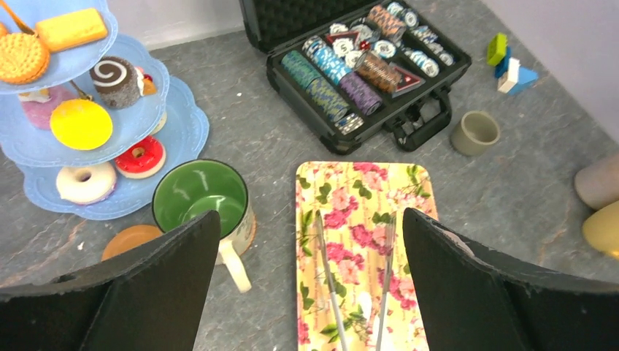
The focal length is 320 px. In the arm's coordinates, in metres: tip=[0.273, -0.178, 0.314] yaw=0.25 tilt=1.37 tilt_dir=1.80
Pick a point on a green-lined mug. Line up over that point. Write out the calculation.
Green-lined mug: pixel (203, 186)
Going straight down, the gripper lands at: (289, 297)
Gap right in the picture: about -0.118 m
Gap up in the picture: about 0.126 m
Picture right, in the arm's axes = (cos(yaw), sin(yaw)) = (cos(0.25), sin(0.25)) = (0.969, 0.247)
Picture up, in the arm's axes = (-sin(yaw), cos(yaw)) = (-0.247, 0.969)
Move = gap right * picture right + gap up * picture up = -0.118 * (0.969, 0.247) + 0.126 * (-0.247, 0.969) = (-0.145, 0.093) m
New position = tip + move = (0.273, -0.178) + (-0.145, 0.093) = (0.128, -0.085) m
Length of the move = sqrt((-0.145)^2 + 0.093^2) = 0.172 m
Lined up before the move (within 0.02 m)? 0.172 >= 0.02, so no
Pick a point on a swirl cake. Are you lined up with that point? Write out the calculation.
Swirl cake: pixel (117, 77)
Going straight down, the gripper lands at: (289, 297)
Gap right in the picture: about -0.217 m
Gap up in the picture: about 0.226 m
Picture right, in the arm's axes = (cos(yaw), sin(yaw)) = (cos(0.25), sin(0.25)) = (0.969, 0.247)
Picture up, in the arm's axes = (-sin(yaw), cos(yaw)) = (-0.247, 0.969)
Move = gap right * picture right + gap up * picture up = -0.217 * (0.969, 0.247) + 0.226 * (-0.247, 0.969) = (-0.266, 0.165) m
New position = tip + move = (0.273, -0.178) + (-0.266, 0.165) = (0.007, -0.013) m
Length of the move = sqrt((-0.266)^2 + 0.165^2) = 0.313 m
Lined up (within 0.02 m)? 0.313 >= 0.02, so no
